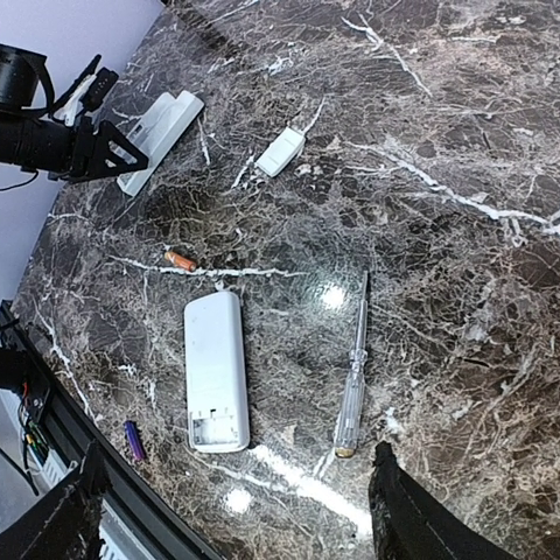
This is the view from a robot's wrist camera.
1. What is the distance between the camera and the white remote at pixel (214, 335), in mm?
The camera is separated from the white remote at pixel (214, 335) by 328 mm.
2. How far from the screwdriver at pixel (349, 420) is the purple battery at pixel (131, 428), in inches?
The real-world distance between the purple battery at pixel (131, 428) and the screwdriver at pixel (349, 420) is approximately 8.9 in.
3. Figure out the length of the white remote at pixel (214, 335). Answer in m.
The overall length of the white remote at pixel (214, 335) works out to 0.130 m.
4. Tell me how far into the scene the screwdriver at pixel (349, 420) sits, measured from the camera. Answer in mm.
The z-distance from the camera to the screwdriver at pixel (349, 420) is 247 mm.
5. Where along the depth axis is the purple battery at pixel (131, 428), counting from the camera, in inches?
The purple battery at pixel (131, 428) sits 14.7 in from the camera.
